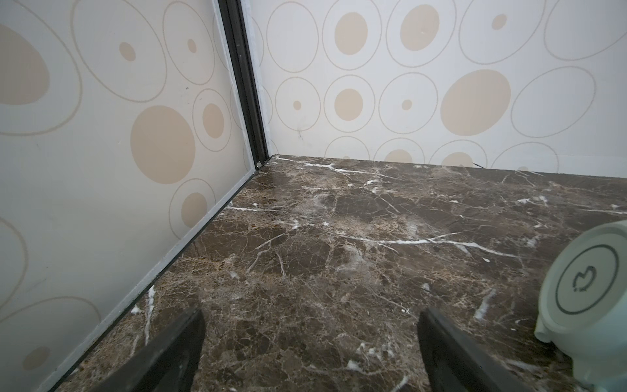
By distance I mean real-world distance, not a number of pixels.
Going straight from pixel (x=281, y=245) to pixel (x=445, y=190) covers 27.3 centimeters.
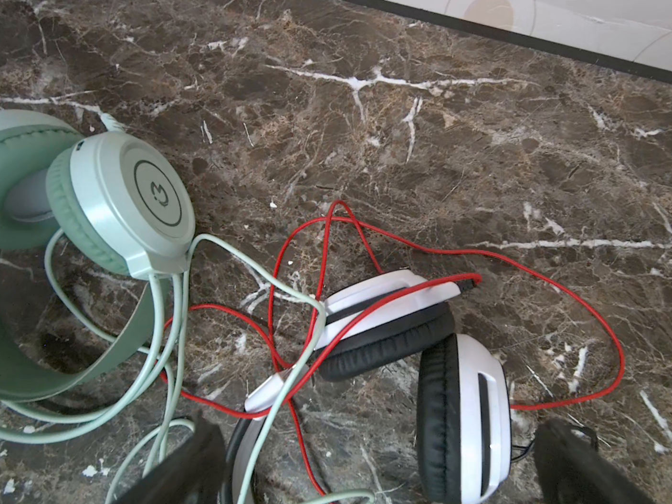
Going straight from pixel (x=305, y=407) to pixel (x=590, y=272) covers 27.8 centimeters.
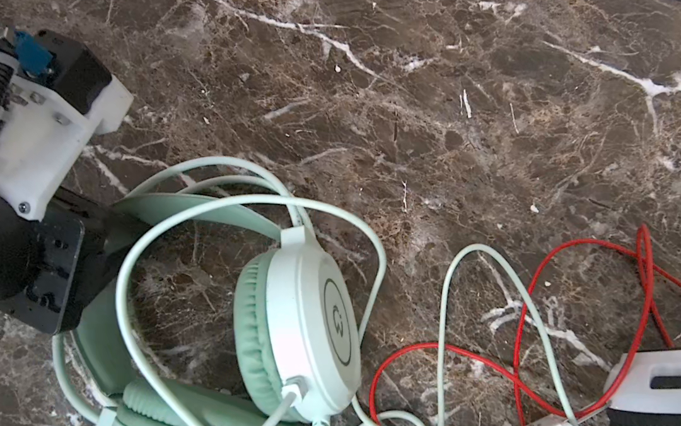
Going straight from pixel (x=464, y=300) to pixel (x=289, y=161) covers 17.9 centimeters.
